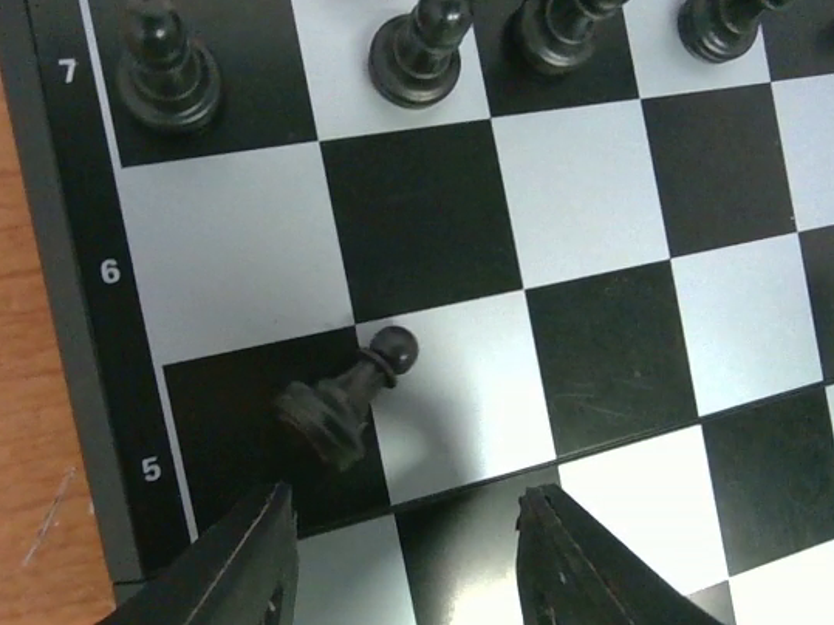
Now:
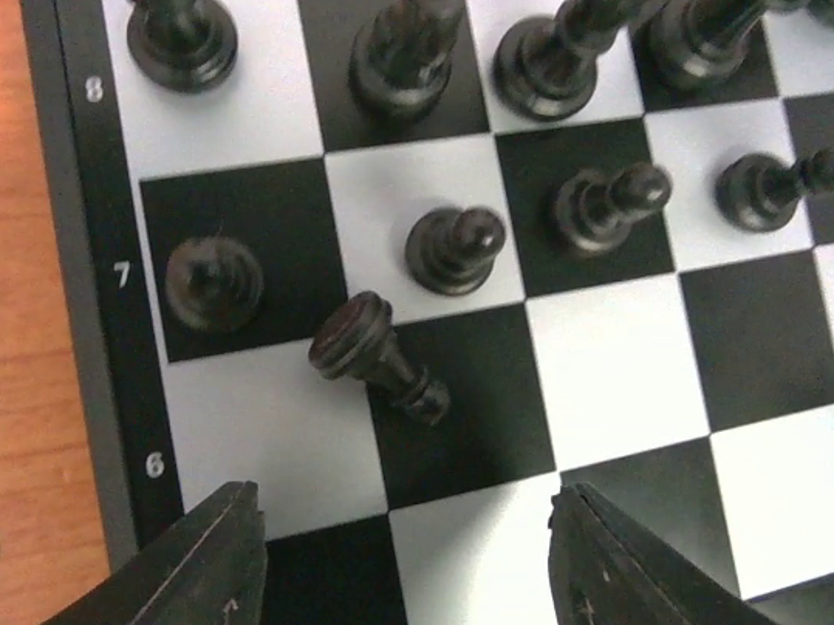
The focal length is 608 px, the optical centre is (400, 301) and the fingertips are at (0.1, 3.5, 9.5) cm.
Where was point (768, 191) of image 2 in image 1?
[731, 8]
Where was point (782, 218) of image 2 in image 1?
[743, 42]
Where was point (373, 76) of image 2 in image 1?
out of view
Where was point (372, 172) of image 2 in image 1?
out of view
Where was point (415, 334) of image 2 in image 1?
[381, 147]
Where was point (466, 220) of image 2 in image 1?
out of view
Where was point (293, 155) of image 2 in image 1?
out of view
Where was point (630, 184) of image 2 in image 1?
out of view
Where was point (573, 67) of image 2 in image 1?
out of view
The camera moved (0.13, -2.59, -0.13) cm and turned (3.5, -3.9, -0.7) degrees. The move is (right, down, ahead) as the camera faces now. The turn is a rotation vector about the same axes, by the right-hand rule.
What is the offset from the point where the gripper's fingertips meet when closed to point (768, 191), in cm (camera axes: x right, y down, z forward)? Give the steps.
In image 1: (731, 8)
Lens distortion: small
With the camera's turn undone = (731, 8) rotated by (-3.5, 3.9, 0.7) degrees = (780, 46)
Disparity in y = 46 − 191 = -145 px
Pixels from centre = 46 − 301 = -255 px
Depth = (focal length × move down − pixels from centre × move ahead) ÷ disparity = (608 × (-2.59) − (-255) × (-0.13)) ÷ (-145) = (-1574.72 − 33.15) ÷ (-145) = -1607.87 ÷ (-145) = 11.1 cm
Right of the camera = (x − centre x) × depth ÷ focal length = (768 − 400) × 11.1 ÷ 608 = 6.7 cm
Down from the camera = (y − centre y) × depth ÷ focal length = (191 − 301) × 11.1 ÷ 608 = -2.0 cm
Offset = (right, down, depth) − fingertips = (6.7, -2.0, 11.1) − (0.1, 3.5, 9.5) = (6.6, -5.5, 1.6) cm
If I closed now, would that point be between the fingertips? no
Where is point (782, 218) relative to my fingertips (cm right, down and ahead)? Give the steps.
In image 1: (743, 42)
Lens distortion: small
With the camera's turn undone = (743, 42) rotated by (-3.5, 3.9, 0.7) degrees = (794, 80)
Disparity in y = 80 − 218 = -138 px
Pixels from centre = 80 − 301 = -221 px
Depth = (focal length × move down − pixels from centre × move ahead) ÷ disparity = (608 × (-2.59) − (-221) × (-0.13)) ÷ (-138) = (-1574.72 − 28.73) ÷ (-138) = -1603.45 ÷ (-138) = 11.6 cm
Right of the camera = (x − centre x) × depth ÷ focal length = (782 − 400) × 11.6 ÷ 608 = 7.3 cm
Down from the camera = (y − centre y) × depth ÷ focal length = (218 − 301) × 11.6 ÷ 608 = -1.6 cm
Offset = (right, down, depth) − fingertips = (7.3, -1.6, 11.6) − (0.1, 3.5, 9.5) = (7.2, -5.1, 2.1) cm
If I closed now, would that point be between the fingertips? no
